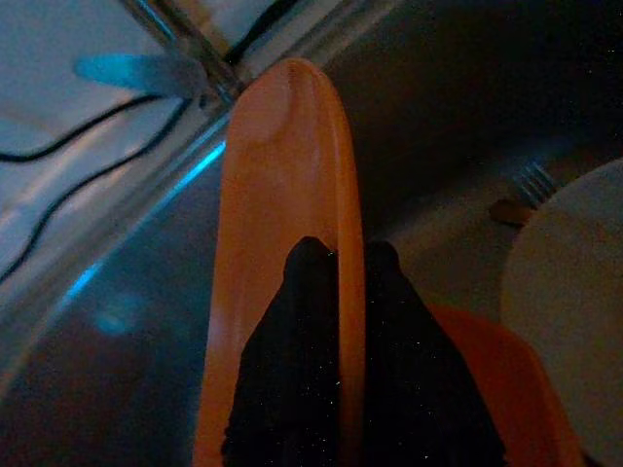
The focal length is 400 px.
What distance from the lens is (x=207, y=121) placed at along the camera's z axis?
27.7cm

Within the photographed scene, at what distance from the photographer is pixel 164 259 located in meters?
0.271

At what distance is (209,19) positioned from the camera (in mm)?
279

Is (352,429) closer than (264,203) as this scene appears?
Yes

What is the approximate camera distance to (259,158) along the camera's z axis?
17.6cm

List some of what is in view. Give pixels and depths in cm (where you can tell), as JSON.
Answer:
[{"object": "tilted orange plate", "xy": [283, 195], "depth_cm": 15.4}, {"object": "fork", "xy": [531, 179], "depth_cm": 32.0}, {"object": "pale round plate", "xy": [569, 257]}]

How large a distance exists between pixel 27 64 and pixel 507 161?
1.174ft

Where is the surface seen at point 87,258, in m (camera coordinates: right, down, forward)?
(-0.162, 0.023, 0.286)

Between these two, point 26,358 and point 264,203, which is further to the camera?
point 26,358

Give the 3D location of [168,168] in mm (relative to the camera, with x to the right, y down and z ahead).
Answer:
(-106, -44, 297)

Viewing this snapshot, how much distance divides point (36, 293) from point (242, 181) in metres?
0.224

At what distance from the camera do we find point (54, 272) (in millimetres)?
311

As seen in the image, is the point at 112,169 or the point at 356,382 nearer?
the point at 356,382

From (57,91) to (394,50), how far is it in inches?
9.09

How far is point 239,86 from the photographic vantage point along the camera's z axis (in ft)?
0.884

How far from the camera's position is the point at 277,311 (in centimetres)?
7.0

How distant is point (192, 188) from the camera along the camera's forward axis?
0.249 m

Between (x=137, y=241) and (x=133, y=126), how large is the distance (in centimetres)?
9.7
